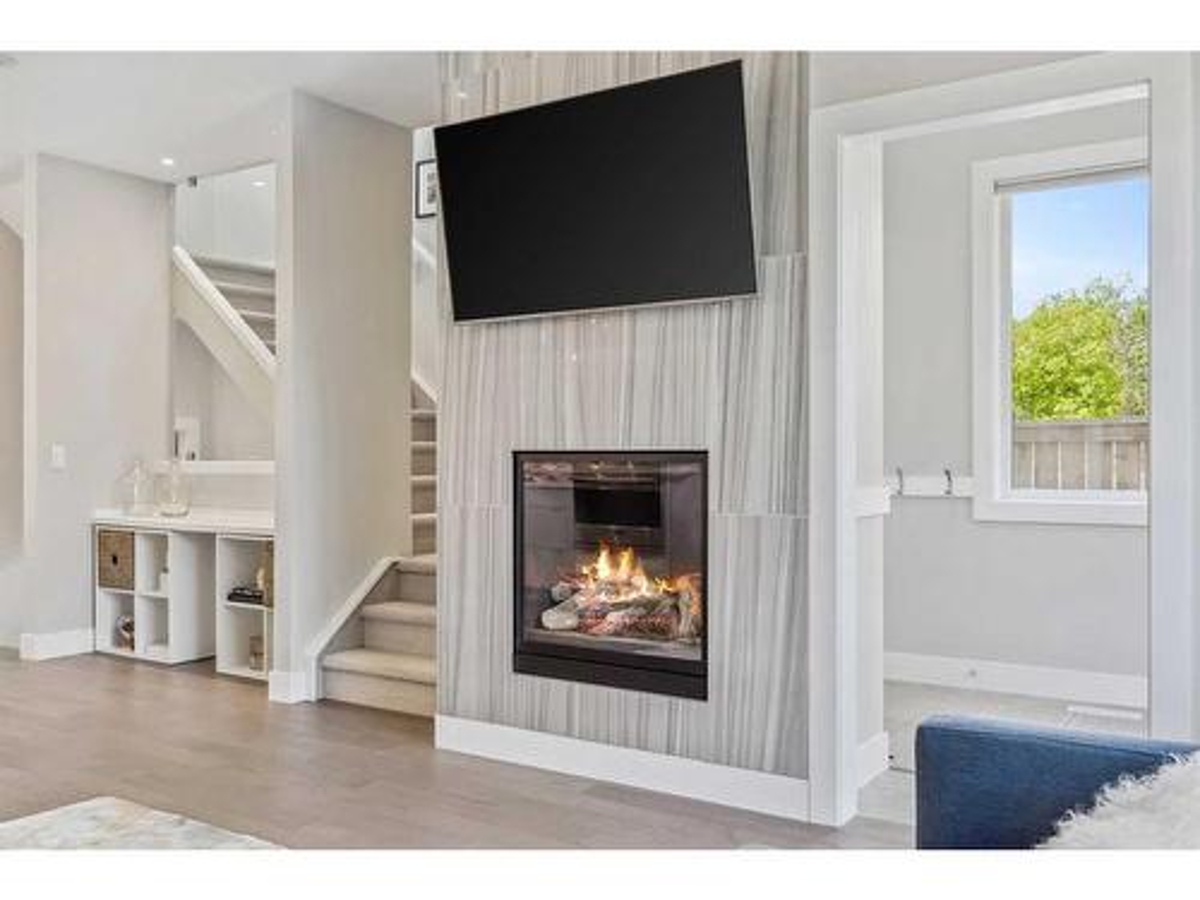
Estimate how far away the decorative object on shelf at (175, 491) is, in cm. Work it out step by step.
Endpoints: (174, 457), (174, 517)
Physical size: about 32.3 cm
Size in the image = 517 - 457 = 60 px
Focal length: about 1050 px
Depth = focal length * physical size / size in the image = 1050 * 32.3 / 60 = 565.2 cm
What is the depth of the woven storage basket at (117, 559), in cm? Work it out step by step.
Endpoints: (114, 528), (114, 589)
Physical size: about 31.9 cm
Size in the image = 589 - 528 = 61 px
Depth = focal length * physical size / size in the image = 1050 * 31.9 / 61 = 549.1 cm
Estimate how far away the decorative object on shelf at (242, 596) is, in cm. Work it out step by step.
Endpoints: (227, 593), (263, 597)
Physical size: about 16.8 cm
Size in the image = sqrt((263 - 227)^2 + (597 - 593)^2) = 36 px
Depth = focal length * physical size / size in the image = 1050 * 16.8 / 36 = 490.0 cm
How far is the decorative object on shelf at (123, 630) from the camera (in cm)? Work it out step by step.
Endpoints: (125, 615), (125, 649)
Physical size: about 18.2 cm
Size in the image = 649 - 615 = 34 px
Depth = focal length * physical size / size in the image = 1050 * 18.2 / 34 = 562.1 cm
